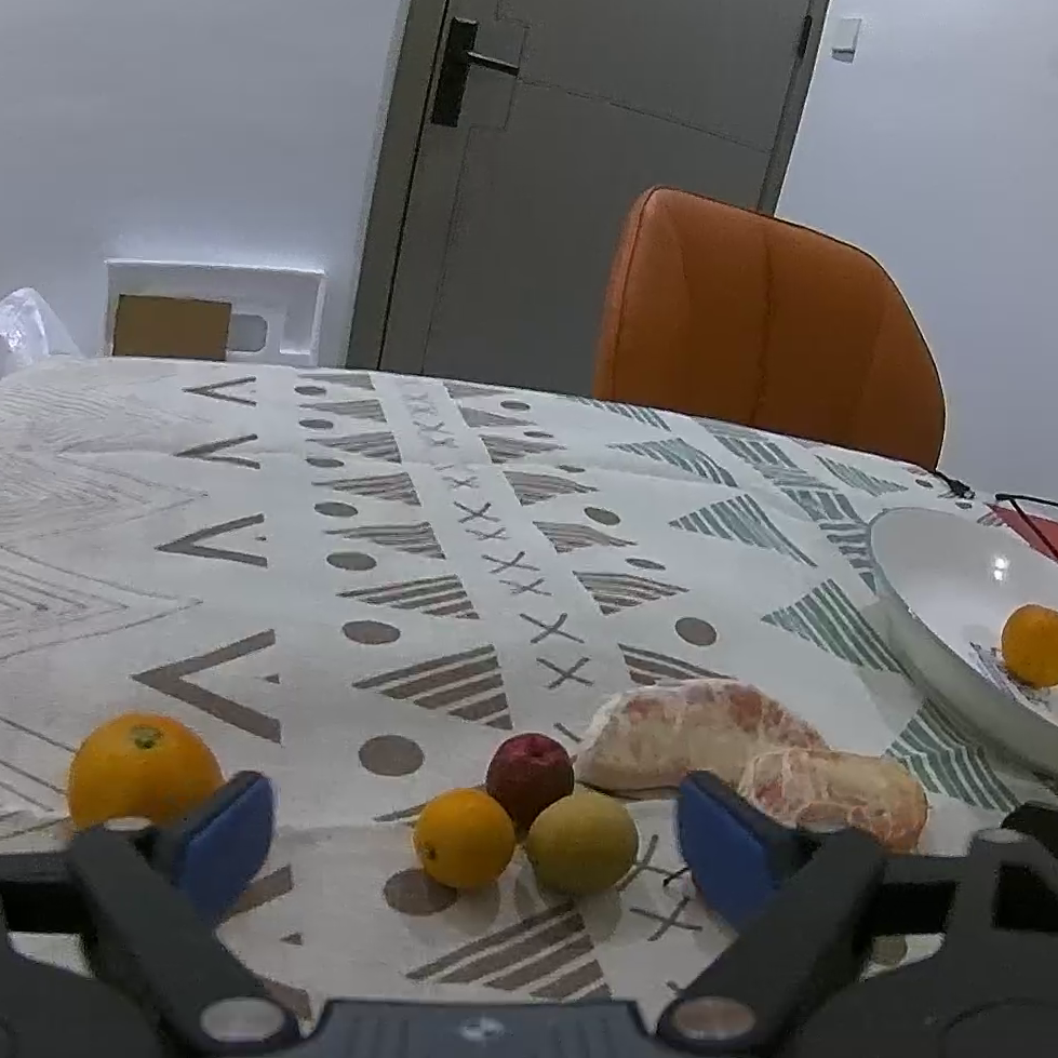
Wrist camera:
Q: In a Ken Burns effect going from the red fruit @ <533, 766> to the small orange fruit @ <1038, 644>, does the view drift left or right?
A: right
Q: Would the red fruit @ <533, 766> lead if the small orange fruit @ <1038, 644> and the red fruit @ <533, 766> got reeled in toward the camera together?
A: yes
